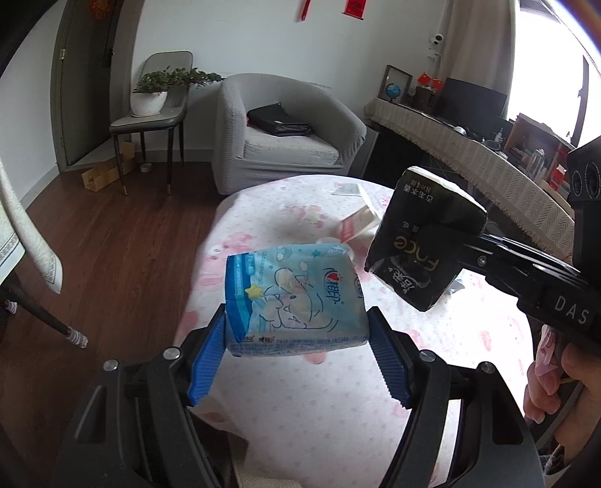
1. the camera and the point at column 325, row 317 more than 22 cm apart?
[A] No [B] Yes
[A] No
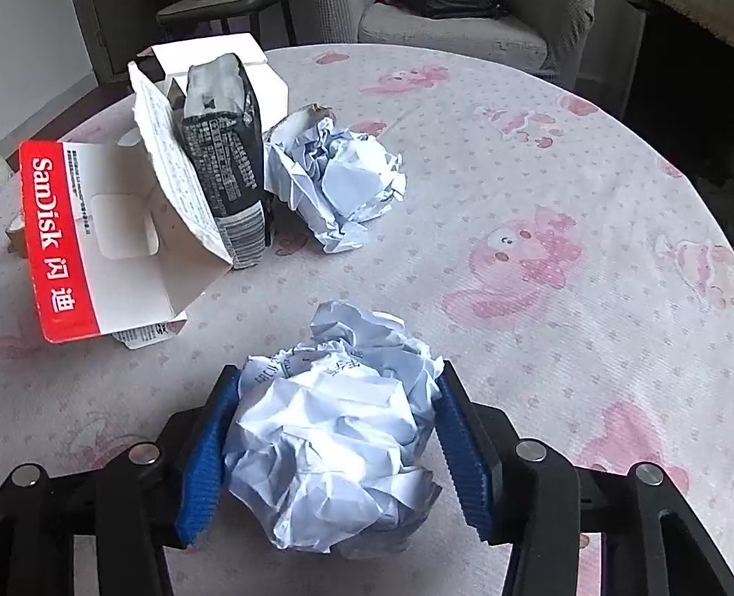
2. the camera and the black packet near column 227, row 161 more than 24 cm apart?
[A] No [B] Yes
[A] No
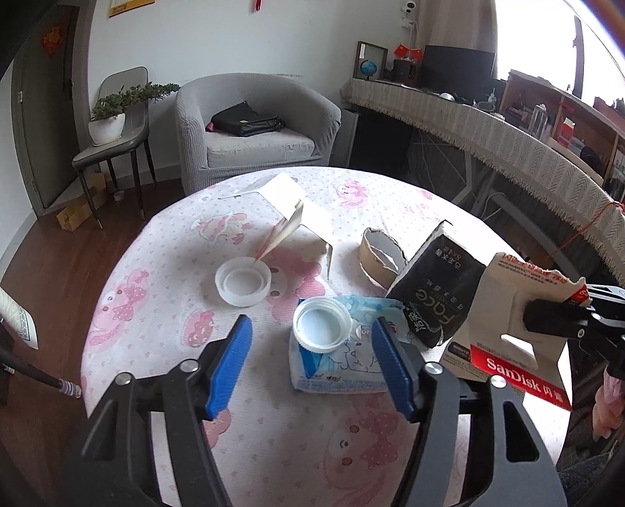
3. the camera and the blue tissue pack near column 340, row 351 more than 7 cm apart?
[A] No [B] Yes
[B] Yes
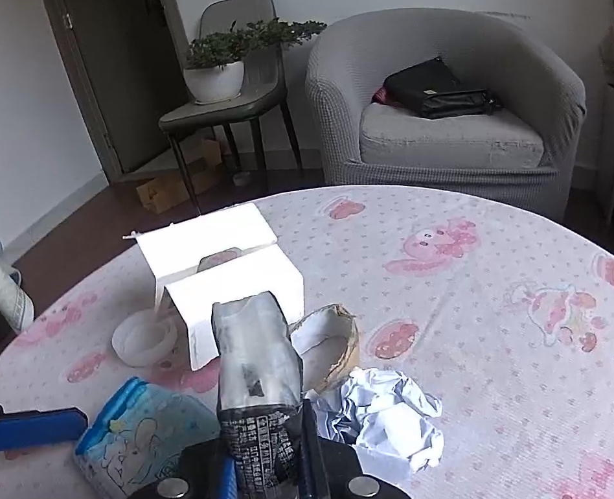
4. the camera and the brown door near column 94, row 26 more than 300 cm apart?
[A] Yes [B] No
[B] No
